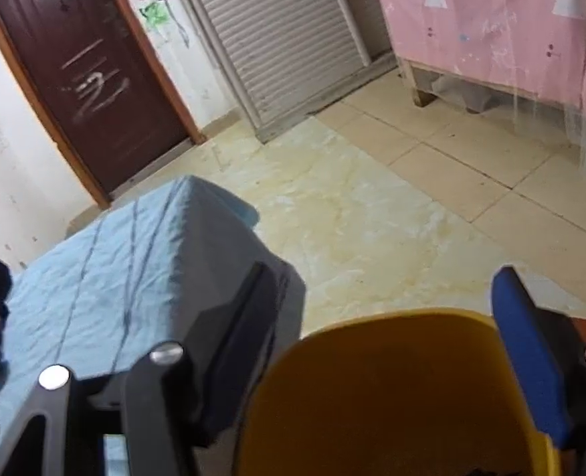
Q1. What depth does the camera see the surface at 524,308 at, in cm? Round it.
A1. 9

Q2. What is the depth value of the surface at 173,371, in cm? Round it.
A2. 8

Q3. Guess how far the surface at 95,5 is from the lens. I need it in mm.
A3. 2144

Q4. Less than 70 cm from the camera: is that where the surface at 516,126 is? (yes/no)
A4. No.

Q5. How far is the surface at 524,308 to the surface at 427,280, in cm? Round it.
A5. 108

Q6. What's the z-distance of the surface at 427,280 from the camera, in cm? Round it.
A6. 111

